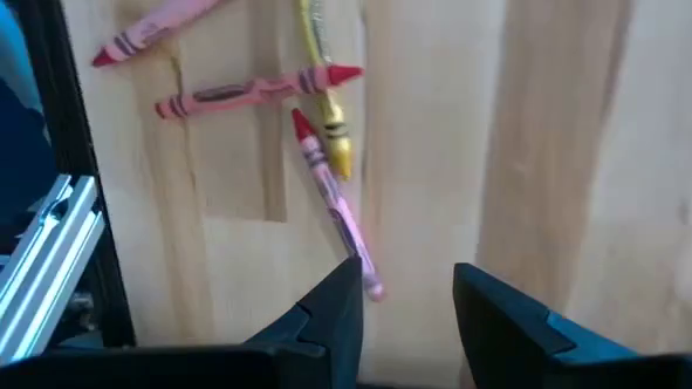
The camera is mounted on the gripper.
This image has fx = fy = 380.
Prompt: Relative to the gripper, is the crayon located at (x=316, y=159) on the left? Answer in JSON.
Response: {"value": true}

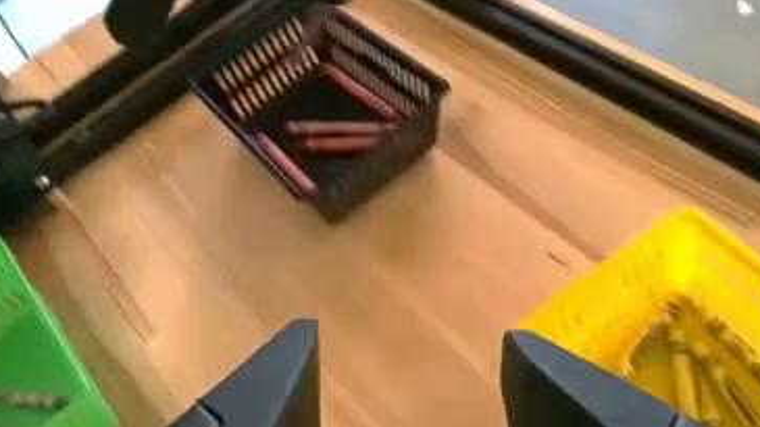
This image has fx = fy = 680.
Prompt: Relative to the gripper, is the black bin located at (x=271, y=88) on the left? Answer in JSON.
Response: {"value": true}

